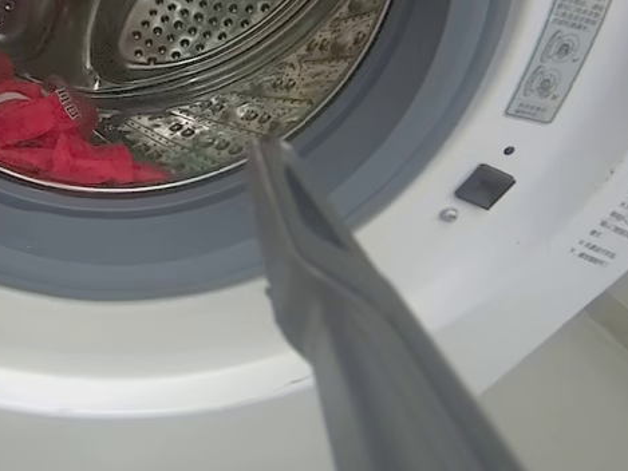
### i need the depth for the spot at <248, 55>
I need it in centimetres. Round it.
It's about 70 centimetres away.

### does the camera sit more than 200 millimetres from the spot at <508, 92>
Yes

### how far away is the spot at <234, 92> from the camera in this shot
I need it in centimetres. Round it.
The spot at <234, 92> sits about 69 centimetres away.

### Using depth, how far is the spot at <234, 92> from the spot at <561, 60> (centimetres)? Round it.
41 centimetres or so.

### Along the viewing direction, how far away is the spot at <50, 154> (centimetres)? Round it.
It's about 42 centimetres away.

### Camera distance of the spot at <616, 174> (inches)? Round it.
Roughly 14 inches.

